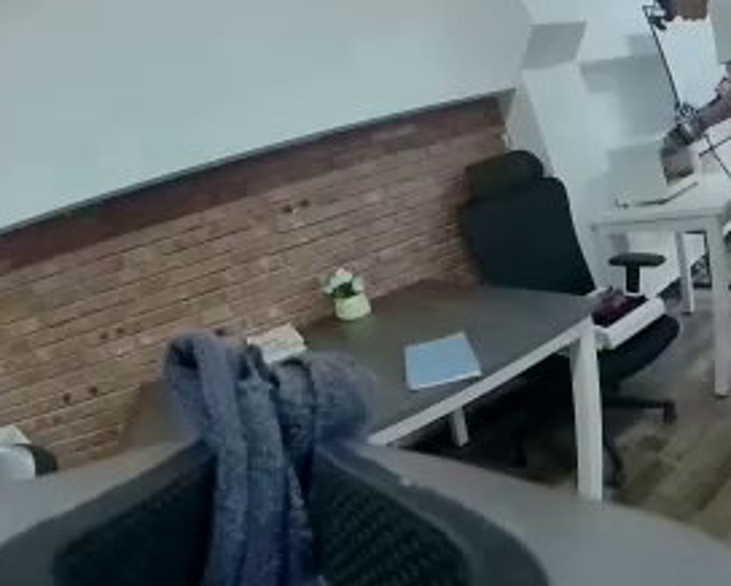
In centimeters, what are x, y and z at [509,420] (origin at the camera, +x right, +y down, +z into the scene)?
(66.0, 57.7, 184.9)

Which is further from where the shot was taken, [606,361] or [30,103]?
[606,361]

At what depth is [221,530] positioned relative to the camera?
3.80 inches

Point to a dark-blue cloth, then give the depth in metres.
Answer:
(248, 536), 0.098 metres

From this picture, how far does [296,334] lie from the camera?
52.60 inches

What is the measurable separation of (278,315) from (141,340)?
507 millimetres

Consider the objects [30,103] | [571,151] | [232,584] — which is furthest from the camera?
[571,151]

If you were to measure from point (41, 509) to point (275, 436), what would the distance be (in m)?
0.058

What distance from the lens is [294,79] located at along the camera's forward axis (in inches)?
50.67

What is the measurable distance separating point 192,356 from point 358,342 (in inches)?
43.42

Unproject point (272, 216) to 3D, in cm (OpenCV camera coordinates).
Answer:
(-33.4, -28.0, 143.7)

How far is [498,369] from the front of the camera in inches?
33.93

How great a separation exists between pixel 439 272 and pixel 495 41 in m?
1.055

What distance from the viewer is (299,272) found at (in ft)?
4.907

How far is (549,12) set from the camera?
149.2cm

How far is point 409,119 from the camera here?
5.369ft

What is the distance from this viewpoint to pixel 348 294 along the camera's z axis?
1.423 meters

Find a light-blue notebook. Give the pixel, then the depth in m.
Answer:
(444, 364), 0.895 m

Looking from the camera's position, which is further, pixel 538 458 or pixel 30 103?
pixel 538 458
